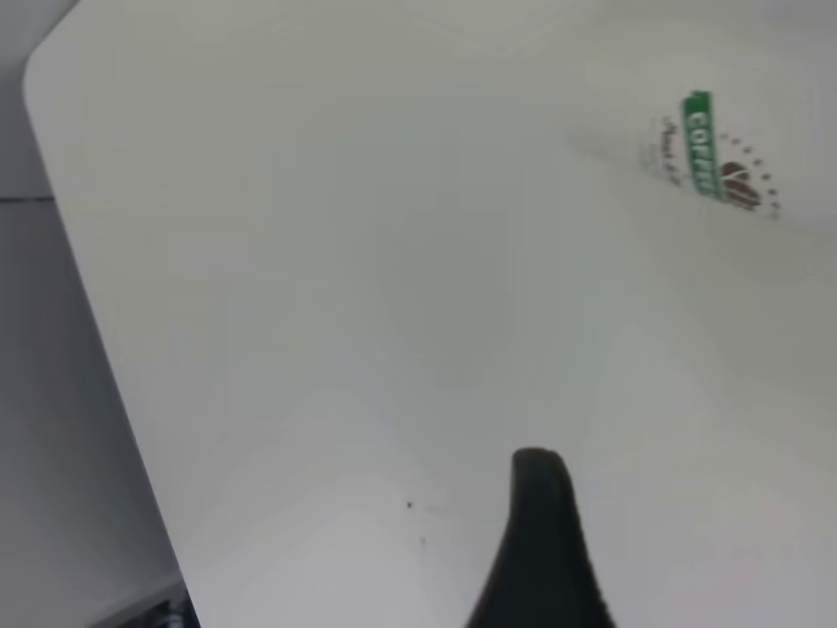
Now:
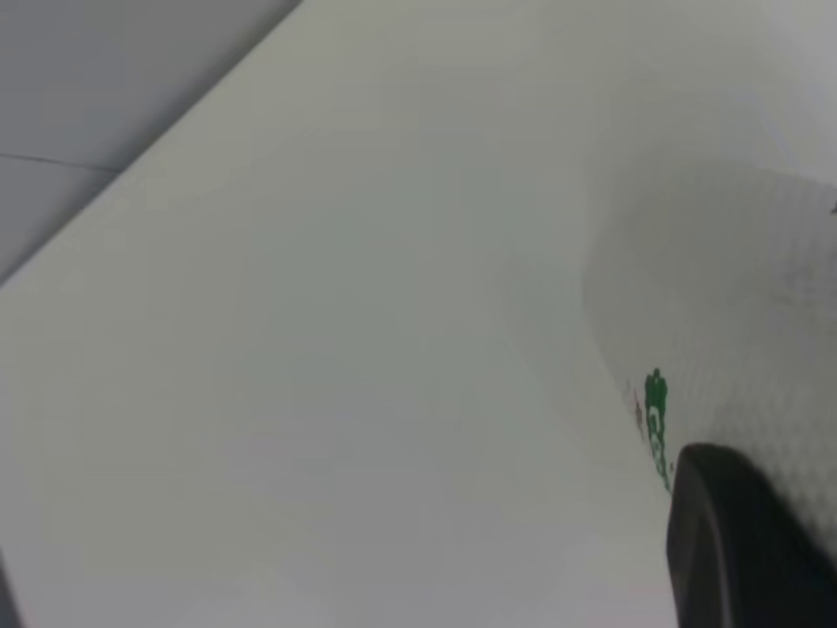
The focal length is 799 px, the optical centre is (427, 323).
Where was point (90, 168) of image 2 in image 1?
out of view
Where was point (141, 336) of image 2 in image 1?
[186, 69]
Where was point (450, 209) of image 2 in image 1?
out of view
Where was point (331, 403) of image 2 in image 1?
[350, 139]
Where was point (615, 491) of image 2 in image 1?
[594, 226]
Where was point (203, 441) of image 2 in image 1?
[235, 172]
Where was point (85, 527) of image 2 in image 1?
[131, 248]
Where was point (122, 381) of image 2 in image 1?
[167, 113]
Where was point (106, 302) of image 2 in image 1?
[156, 35]
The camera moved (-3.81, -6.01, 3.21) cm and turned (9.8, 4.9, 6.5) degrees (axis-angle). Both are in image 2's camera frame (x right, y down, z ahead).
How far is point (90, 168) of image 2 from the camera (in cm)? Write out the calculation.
In image 1: out of view, so can't triangulate
Depth by eye: about 47.1 cm
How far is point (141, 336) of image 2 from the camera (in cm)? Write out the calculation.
In image 1: (186, 69)
Lens distortion: small
With the camera's turn undone = (186, 69) rotated by (-9.8, -4.9, -6.5) degrees = (100, 240)
Parallax in y = 240 - 336 = -96 px
Pixels from centre = 240 - 323 = -83 px
Depth = (focal length * move down - pixels from centre * move ahead) / parallax = (799 * (-6.01) - (-83) * 3.21) / (-96) = (-4801.99 - (-266.43)) / (-96) = -4535.56 / (-96) = 47.2 cm
